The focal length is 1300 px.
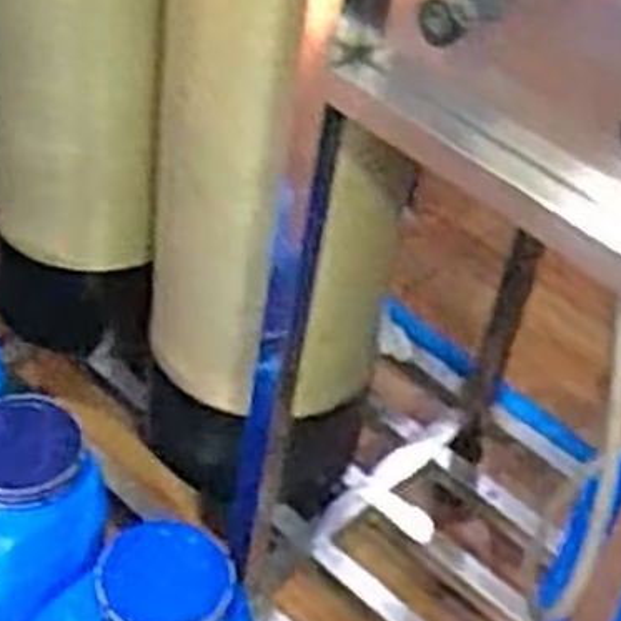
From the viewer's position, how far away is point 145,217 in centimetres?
141.1

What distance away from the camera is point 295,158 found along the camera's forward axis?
1.153 meters

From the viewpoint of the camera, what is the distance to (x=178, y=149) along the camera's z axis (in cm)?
127.4

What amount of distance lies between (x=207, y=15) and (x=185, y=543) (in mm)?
466

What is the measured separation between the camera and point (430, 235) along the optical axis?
2004 mm

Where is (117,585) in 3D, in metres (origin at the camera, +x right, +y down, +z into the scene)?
(-0.164, 0.232, 1.110)

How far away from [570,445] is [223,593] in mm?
606

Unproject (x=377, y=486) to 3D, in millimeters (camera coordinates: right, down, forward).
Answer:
(78, 206, 1537)

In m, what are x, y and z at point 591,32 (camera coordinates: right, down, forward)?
(0.174, -0.172, 0.802)

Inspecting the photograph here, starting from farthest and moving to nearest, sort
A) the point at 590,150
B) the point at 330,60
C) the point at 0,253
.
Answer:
the point at 0,253, the point at 330,60, the point at 590,150

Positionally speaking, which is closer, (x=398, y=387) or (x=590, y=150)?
(x=590, y=150)

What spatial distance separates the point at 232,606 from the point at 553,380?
1.037 m

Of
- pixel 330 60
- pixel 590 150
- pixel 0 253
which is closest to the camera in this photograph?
pixel 590 150

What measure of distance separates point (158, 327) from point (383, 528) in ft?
1.151

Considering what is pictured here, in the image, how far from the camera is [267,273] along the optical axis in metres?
1.285

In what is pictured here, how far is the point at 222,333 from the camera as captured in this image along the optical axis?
134.9 cm

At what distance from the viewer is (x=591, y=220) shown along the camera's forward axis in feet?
2.833

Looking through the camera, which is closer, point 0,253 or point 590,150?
point 590,150

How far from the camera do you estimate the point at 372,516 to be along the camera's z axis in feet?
4.907

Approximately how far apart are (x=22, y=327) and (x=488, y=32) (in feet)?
3.056

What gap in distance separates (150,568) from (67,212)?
505mm

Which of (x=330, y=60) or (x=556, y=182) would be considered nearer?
(x=556, y=182)

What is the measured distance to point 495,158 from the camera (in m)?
0.883
